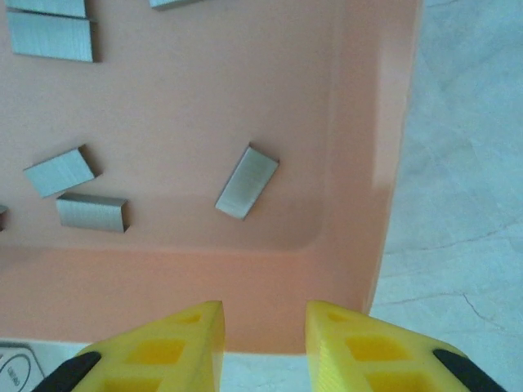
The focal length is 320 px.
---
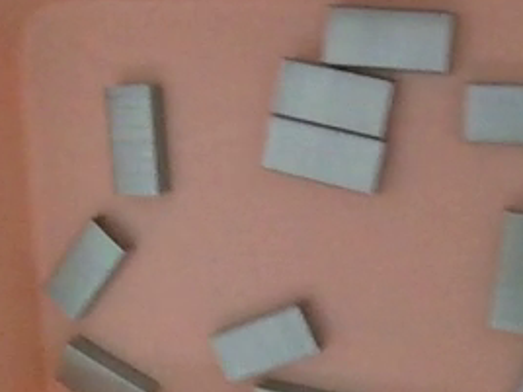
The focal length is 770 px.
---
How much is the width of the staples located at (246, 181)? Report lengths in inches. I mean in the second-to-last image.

0.5 inches

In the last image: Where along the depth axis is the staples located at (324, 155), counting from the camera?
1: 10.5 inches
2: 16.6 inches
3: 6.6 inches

3

